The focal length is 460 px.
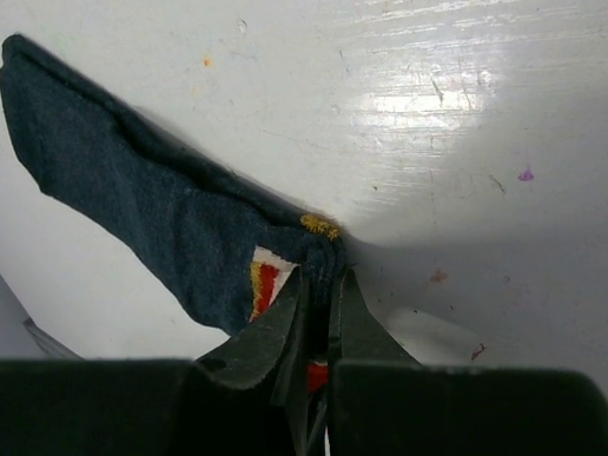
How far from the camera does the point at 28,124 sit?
0.756 ft

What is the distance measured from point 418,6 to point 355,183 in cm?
5.0

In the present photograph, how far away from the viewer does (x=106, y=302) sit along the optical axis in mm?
355

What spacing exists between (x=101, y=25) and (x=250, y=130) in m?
0.07

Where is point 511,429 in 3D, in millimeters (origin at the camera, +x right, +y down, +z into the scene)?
(14, 13, 30)

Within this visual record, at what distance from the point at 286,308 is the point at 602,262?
0.07m

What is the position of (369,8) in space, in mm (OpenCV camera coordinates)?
(14, -47, 98)

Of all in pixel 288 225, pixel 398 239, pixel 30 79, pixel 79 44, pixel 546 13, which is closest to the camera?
pixel 546 13

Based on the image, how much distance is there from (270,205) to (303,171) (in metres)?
0.02

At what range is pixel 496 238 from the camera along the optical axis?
10.7cm

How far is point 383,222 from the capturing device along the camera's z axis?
0.13 meters

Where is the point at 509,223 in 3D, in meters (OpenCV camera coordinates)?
(0.047, -0.001, 0.103)

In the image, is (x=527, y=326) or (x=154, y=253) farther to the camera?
(x=154, y=253)

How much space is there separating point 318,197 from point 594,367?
86 millimetres

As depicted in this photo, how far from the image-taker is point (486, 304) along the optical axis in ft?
0.40

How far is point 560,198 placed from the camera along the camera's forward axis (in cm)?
9.2

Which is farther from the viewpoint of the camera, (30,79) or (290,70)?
(30,79)

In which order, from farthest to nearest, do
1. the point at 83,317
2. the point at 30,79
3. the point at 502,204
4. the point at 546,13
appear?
1. the point at 83,317
2. the point at 30,79
3. the point at 502,204
4. the point at 546,13

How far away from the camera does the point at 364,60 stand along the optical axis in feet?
0.34

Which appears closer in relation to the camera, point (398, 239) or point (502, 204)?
point (502, 204)

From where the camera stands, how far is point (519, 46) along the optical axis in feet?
0.27

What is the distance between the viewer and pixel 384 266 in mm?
138
